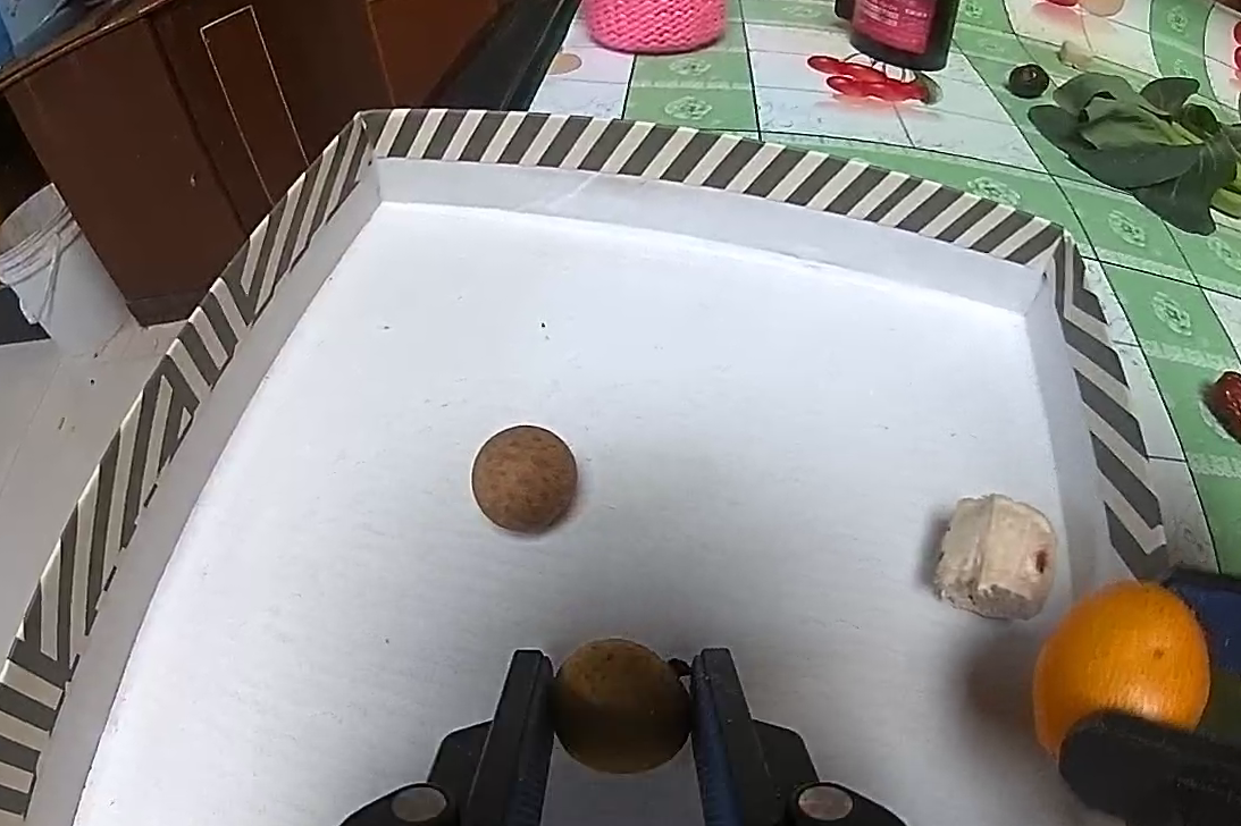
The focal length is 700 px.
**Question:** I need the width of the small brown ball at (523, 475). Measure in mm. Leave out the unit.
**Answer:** 22

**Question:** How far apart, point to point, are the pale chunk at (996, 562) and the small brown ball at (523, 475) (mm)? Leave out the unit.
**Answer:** 98

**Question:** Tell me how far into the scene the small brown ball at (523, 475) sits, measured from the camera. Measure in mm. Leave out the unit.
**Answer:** 141

